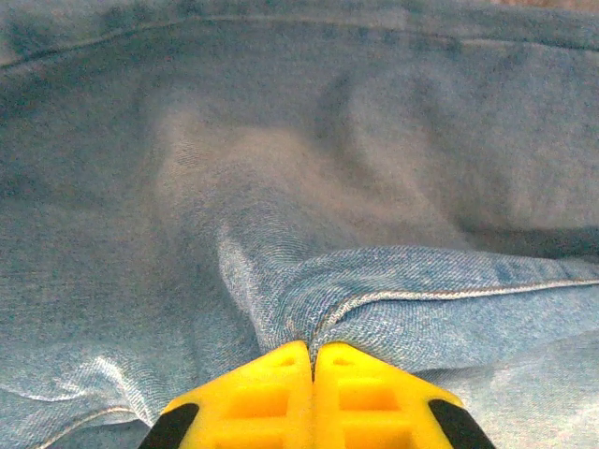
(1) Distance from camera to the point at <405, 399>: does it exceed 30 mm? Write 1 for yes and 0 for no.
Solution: 1
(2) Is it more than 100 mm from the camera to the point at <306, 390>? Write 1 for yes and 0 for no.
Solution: 0
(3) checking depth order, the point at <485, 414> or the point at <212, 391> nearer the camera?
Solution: the point at <212, 391>
